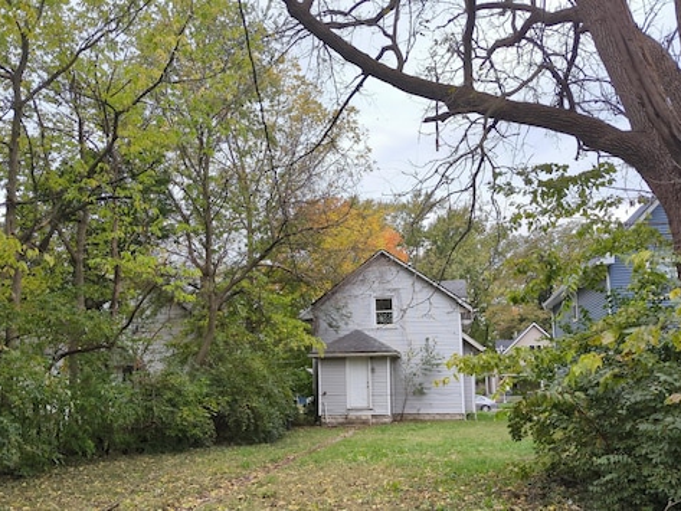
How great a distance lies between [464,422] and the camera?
22.8 meters

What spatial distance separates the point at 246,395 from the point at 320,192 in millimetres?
5804

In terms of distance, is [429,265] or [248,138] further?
[429,265]

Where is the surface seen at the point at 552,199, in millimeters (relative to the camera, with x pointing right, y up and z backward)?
(2428, 646, -7832)

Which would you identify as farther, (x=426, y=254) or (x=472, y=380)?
(x=426, y=254)

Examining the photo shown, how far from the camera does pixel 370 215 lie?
2205 centimetres

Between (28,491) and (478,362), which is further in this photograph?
(28,491)

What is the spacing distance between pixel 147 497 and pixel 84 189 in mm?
5156

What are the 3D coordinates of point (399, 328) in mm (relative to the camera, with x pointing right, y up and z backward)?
(2160, -2710, -24737)

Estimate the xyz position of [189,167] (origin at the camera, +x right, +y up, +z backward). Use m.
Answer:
(-3.75, 2.18, -16.29)

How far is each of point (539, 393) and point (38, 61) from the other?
962 centimetres

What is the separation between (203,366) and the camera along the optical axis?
16.4 meters

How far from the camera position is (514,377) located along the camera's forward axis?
241 inches

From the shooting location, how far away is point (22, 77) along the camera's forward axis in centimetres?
967

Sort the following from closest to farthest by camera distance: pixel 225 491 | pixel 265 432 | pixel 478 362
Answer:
pixel 478 362
pixel 225 491
pixel 265 432

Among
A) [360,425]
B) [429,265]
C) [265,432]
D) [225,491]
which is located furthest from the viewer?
[429,265]

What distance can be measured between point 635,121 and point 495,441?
10.1 m

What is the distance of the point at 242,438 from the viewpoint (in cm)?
1630

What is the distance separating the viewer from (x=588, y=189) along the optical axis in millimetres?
7671

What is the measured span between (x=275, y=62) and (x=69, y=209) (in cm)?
510

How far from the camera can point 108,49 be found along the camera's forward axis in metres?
10.0

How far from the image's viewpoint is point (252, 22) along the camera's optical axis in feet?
26.7

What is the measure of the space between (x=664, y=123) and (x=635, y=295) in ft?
6.66
